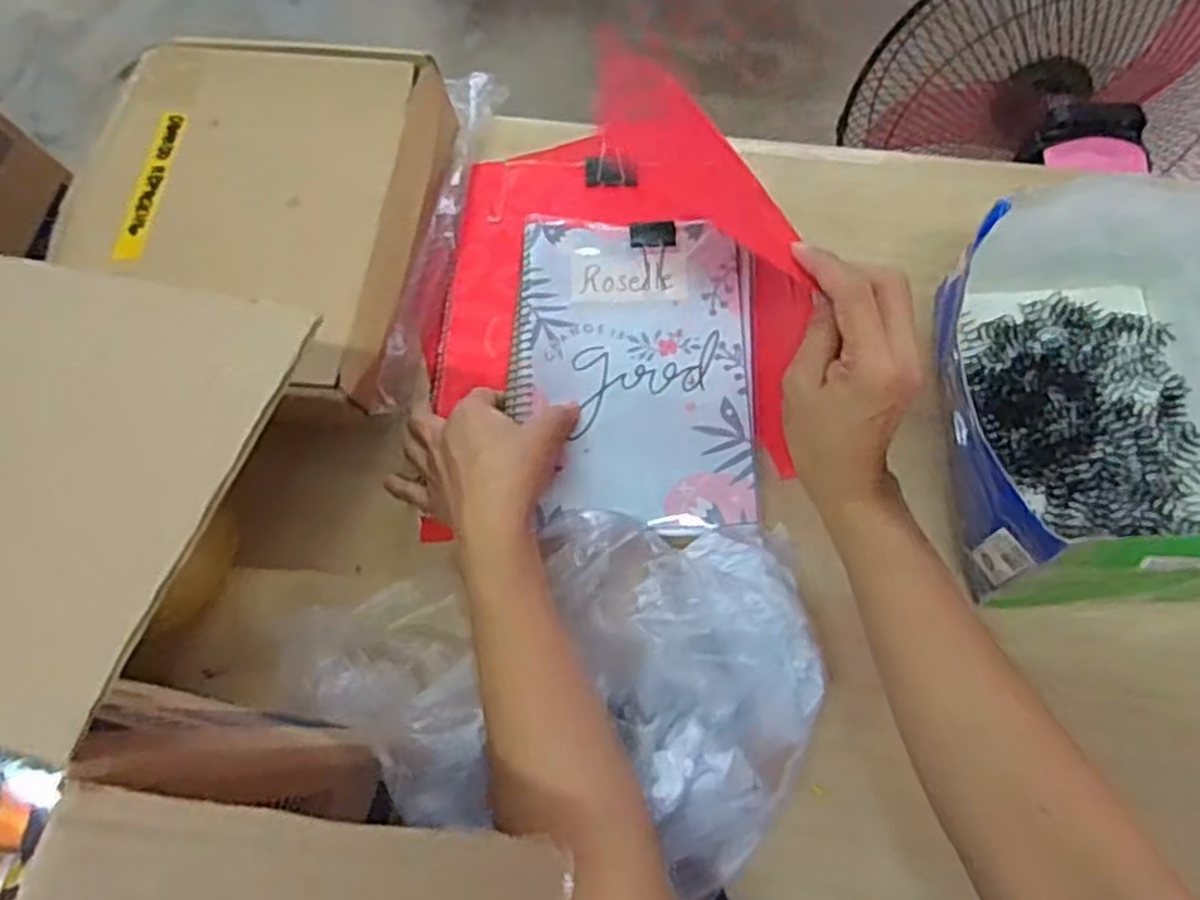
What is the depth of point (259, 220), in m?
0.546
